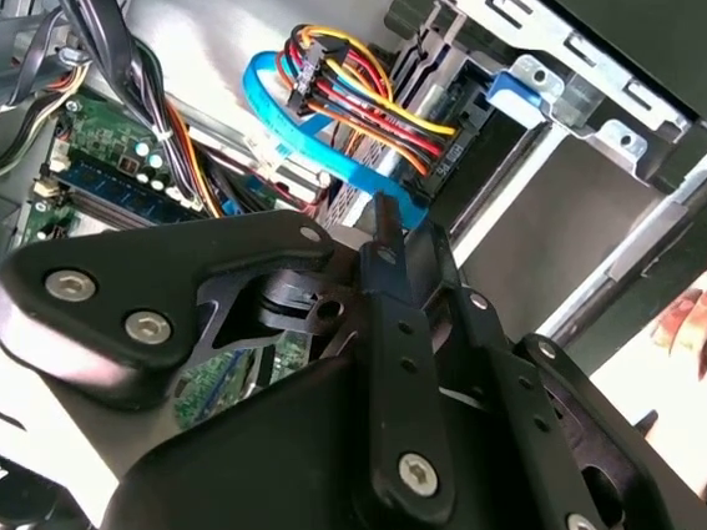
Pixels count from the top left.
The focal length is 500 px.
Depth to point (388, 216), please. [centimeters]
13.8 cm
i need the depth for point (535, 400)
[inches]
3.6 in
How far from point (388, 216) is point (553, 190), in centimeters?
14.5 cm
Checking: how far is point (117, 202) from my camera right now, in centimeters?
28.5 cm
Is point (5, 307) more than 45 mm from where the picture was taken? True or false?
true
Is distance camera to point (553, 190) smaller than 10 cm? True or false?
false
